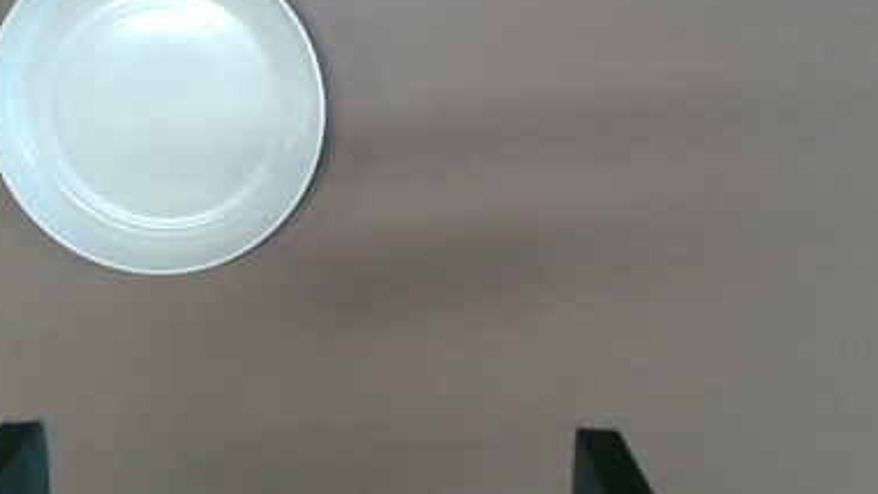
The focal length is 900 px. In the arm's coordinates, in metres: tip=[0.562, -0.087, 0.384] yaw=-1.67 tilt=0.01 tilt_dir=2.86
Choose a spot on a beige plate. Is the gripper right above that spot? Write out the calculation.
Beige plate: pixel (153, 102)
Spot straight below the gripper: (355, 141)
Gap right in the image ≈ -0.120 m
Gap up in the image ≈ 0.025 m
Image right, in the arm's axes = (cos(yaw), sin(yaw)) = (cos(-1.67), sin(-1.67)) = (-0.099, -0.995)
Image up, in the arm's axes = (-sin(yaw), cos(yaw)) = (0.995, -0.099)
Move = gap right × image right + gap up × image up = -0.120 × (-0.099, -0.995) + 0.025 × (0.995, -0.099) = (0.037, 0.117) m
New position = tip + move = (0.562, -0.087) + (0.037, 0.117) = (0.599, 0.030) m
Length of the move = √(0.037² + 0.117²) = 0.123 m
Lined up (within 0.02 m)? 0.123 ≥ 0.02, so no
